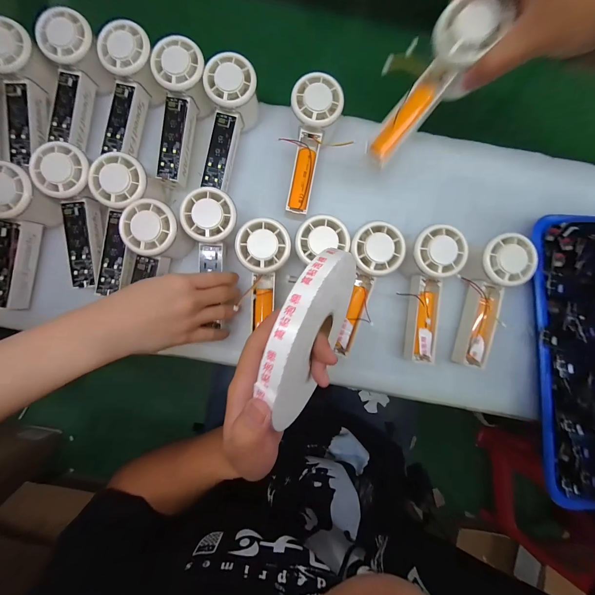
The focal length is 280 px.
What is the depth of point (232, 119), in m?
0.305
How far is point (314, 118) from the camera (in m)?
0.309
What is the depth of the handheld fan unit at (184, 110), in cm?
33.0
